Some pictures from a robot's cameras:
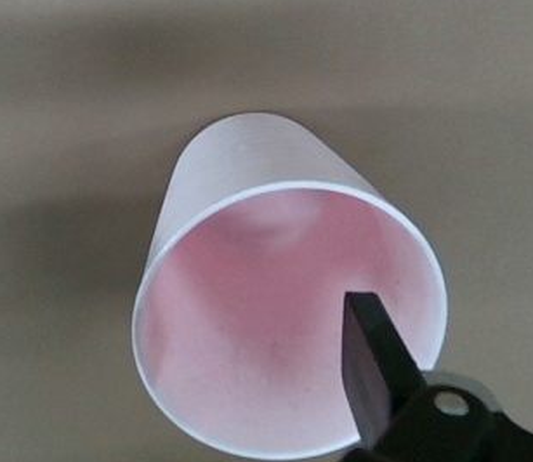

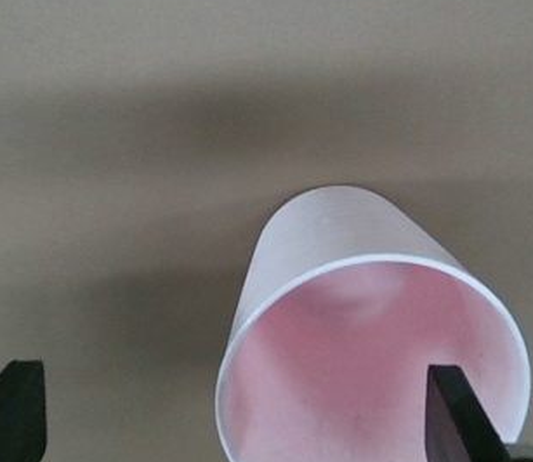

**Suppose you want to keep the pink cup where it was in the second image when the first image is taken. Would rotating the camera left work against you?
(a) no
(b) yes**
a

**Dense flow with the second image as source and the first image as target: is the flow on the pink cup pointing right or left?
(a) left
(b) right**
a

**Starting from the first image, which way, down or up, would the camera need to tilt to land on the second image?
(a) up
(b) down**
a

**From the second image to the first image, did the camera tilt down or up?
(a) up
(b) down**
b

